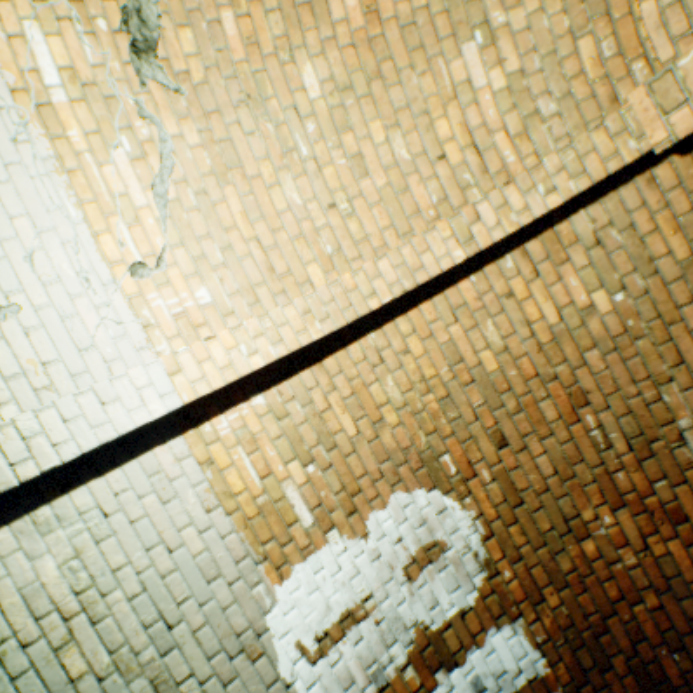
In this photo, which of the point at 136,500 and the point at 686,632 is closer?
the point at 136,500

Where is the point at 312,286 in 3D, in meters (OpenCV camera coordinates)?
(-0.23, -0.36, 3.58)

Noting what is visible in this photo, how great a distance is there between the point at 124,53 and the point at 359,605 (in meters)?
3.38

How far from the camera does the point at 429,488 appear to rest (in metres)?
3.54

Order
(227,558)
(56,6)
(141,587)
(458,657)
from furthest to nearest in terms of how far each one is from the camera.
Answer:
(458,657) → (56,6) → (227,558) → (141,587)

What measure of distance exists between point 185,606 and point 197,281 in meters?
1.79

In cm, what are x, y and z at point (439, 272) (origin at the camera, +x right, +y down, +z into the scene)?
(55, -42, 353)

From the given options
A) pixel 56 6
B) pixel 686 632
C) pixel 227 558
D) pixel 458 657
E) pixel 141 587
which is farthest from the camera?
pixel 686 632

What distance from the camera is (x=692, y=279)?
345cm

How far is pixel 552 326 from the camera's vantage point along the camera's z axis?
3.69m

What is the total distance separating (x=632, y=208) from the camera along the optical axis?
3.52 m

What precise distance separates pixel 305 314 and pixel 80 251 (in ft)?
4.10

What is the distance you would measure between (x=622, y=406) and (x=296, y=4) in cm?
315

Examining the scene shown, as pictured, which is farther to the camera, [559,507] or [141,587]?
[559,507]

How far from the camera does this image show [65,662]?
7.15 ft

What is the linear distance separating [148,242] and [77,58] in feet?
3.25

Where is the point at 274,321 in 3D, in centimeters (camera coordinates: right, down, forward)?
(-42, -13, 319)

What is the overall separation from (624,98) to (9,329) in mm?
3480

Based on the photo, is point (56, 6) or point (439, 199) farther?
point (439, 199)

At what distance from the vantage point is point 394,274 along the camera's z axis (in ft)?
11.5

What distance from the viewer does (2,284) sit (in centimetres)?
260

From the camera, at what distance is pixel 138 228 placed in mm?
3106

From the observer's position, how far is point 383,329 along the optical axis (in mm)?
3664
